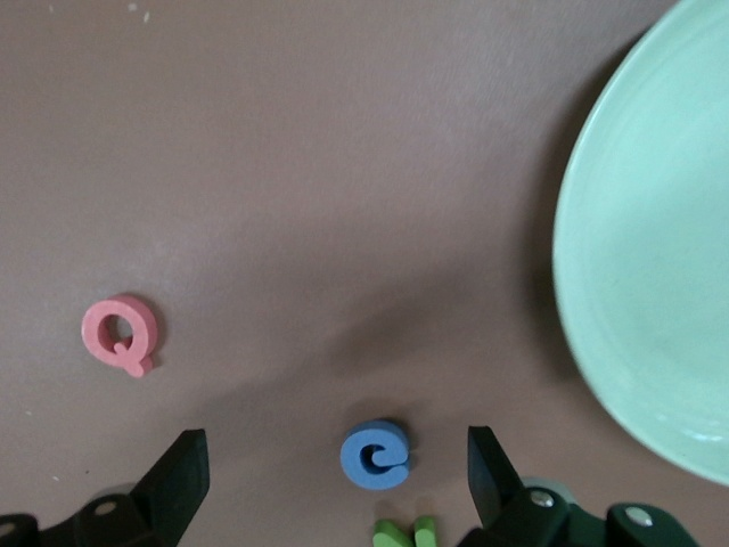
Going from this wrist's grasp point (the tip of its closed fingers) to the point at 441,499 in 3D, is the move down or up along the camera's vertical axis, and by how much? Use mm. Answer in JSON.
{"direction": "down", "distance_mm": 47}

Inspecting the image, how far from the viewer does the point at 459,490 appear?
0.680 ft

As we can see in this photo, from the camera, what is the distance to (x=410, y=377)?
0.651 ft

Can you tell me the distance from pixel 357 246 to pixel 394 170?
0.035 metres

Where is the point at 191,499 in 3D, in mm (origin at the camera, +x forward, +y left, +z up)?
(134, 54, -69)

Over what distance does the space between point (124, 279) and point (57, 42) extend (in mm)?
103

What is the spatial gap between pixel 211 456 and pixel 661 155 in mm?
238

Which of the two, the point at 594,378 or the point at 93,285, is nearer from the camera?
the point at 594,378

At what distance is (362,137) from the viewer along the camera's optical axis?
0.180 meters

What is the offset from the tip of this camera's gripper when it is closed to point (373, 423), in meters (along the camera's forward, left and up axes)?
(0.039, -0.014, -0.008)

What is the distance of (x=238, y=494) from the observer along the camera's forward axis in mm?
219

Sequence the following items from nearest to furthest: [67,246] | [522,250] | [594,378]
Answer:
[594,378]
[522,250]
[67,246]

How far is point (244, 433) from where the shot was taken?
212 millimetres

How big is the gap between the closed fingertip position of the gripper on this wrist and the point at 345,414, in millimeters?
42

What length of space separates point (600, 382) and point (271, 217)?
0.479 ft

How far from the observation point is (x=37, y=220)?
0.201m

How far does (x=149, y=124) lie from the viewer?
187 mm

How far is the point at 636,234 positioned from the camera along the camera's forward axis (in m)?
0.174

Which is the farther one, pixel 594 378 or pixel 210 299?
pixel 210 299

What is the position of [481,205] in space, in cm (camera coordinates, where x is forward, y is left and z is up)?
(18.0, -4.7, 2.9)

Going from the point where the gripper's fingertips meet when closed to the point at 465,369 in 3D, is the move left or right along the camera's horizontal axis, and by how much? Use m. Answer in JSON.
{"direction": "right", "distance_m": 0.054}

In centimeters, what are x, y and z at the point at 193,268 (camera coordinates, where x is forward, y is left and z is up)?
(19.8, 7.8, 0.3)

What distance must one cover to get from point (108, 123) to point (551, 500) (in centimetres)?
21.3

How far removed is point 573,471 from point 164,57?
0.254 m

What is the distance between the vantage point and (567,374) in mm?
190

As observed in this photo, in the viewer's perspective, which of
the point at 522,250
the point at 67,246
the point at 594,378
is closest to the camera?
the point at 594,378
